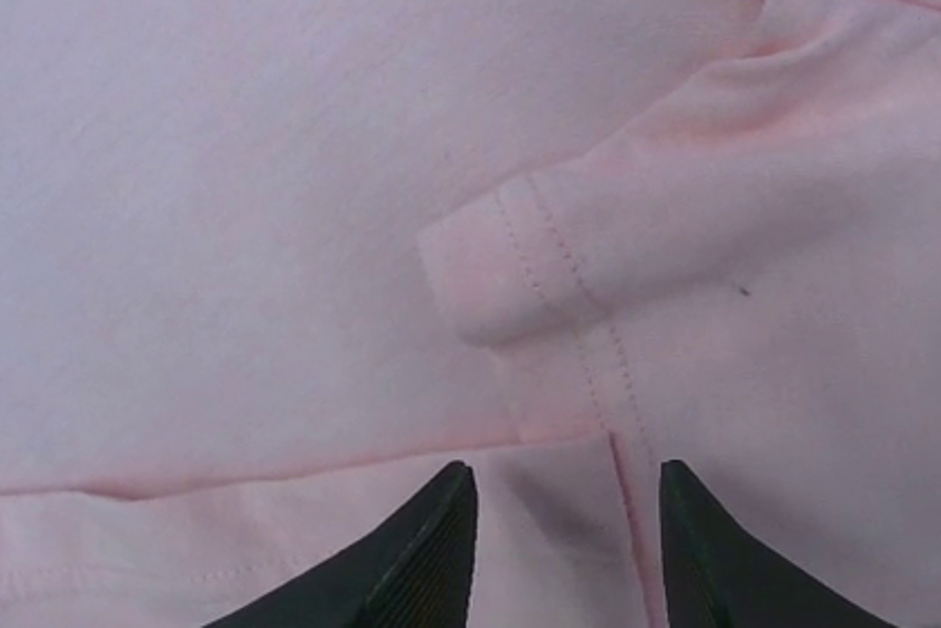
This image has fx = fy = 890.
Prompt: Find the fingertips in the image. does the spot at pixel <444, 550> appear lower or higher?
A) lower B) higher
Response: A

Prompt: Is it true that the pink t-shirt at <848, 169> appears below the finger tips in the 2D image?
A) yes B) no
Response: B

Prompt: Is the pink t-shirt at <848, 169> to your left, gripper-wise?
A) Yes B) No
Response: B

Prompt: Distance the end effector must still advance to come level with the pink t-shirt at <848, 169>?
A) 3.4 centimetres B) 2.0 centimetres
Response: A

